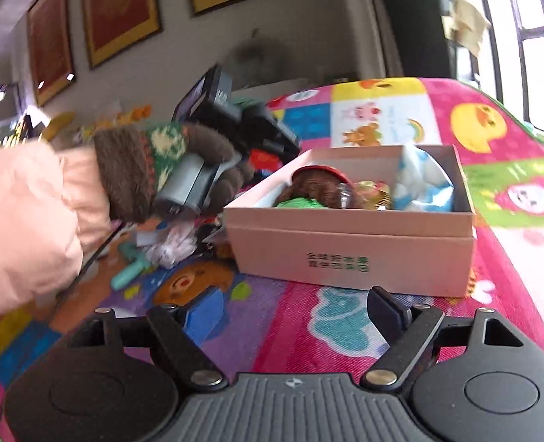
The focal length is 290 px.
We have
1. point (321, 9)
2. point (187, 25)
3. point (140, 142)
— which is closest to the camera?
point (140, 142)

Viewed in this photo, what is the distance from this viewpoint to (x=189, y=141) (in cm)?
26.7

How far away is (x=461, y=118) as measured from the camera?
439 millimetres

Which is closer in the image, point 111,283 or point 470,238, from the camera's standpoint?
point 470,238

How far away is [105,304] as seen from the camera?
26.9 centimetres

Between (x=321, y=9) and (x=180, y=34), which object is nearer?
(x=321, y=9)

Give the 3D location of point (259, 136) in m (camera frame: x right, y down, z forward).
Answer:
(-0.015, -0.094, 0.323)

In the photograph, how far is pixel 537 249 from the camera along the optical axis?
0.192 metres

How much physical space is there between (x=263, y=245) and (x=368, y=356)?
122 mm

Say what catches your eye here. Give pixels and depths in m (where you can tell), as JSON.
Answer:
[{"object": "blue-white packet", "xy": [421, 183], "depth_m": 0.228}, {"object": "clear wrapper", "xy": [171, 250]}, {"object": "colourful play mat", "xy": [528, 231], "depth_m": 0.219}, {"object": "pink cardboard box", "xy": [349, 254], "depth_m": 0.208}]

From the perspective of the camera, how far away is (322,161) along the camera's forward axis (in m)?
0.387

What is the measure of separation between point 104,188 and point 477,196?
16.61 inches

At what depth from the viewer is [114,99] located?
5.450ft

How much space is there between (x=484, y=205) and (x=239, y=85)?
4.140 ft

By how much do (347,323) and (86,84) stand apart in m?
2.309

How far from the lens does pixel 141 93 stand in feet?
5.206

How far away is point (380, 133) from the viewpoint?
486 millimetres

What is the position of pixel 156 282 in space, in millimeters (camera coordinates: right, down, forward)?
(-123, 65, 293)
